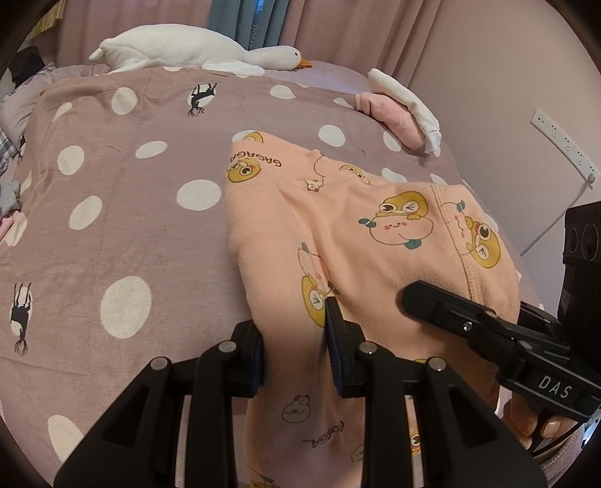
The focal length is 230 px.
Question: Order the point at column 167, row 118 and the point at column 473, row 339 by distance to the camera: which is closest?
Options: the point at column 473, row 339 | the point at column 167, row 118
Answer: the point at column 473, row 339

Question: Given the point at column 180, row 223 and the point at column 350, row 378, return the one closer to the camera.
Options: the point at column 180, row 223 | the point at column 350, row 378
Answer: the point at column 350, row 378

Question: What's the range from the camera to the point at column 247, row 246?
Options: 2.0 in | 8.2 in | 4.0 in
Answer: 4.0 in

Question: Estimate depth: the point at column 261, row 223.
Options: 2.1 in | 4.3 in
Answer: 4.3 in

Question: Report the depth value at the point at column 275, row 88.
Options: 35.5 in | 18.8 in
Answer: 18.8 in

